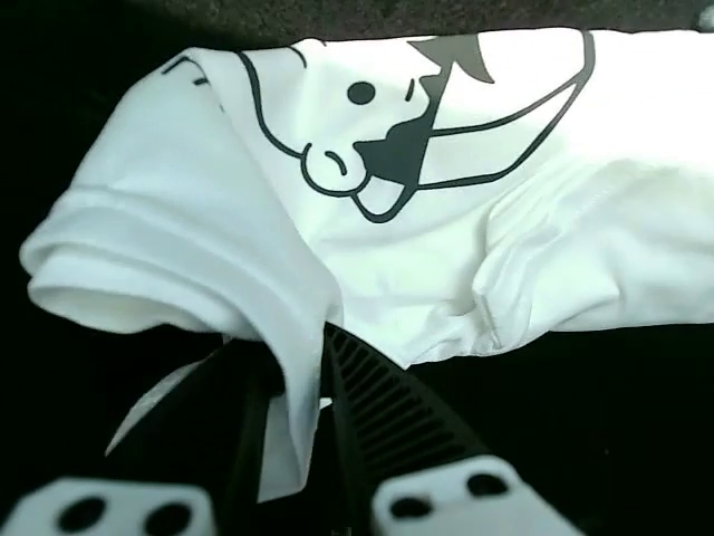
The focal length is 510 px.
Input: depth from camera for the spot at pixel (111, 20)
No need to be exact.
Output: The camera is 17 cm from the spot at pixel (111, 20).
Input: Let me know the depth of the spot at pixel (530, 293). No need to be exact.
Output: The depth is 21 cm.
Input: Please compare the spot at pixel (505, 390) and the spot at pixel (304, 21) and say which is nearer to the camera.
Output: The spot at pixel (304, 21) is the nearer one.
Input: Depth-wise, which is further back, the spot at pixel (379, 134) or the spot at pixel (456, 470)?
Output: That's the spot at pixel (379, 134).
